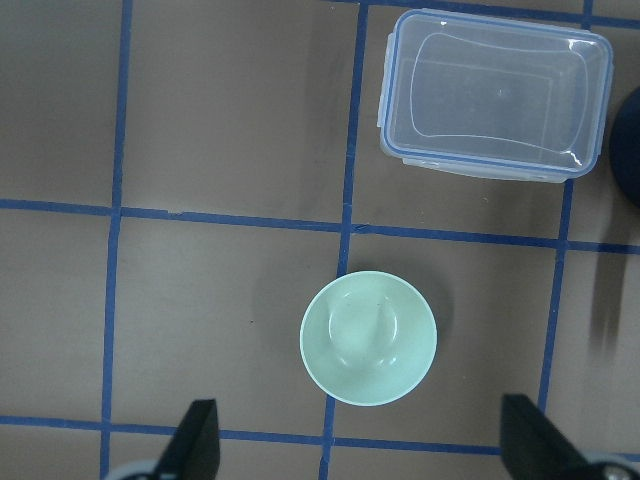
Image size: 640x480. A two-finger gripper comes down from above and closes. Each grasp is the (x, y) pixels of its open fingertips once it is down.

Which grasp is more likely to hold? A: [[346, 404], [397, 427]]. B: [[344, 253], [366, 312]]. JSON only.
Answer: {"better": "B", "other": "slips"}

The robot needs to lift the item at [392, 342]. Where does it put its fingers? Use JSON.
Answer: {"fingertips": [[387, 322], [435, 303]]}

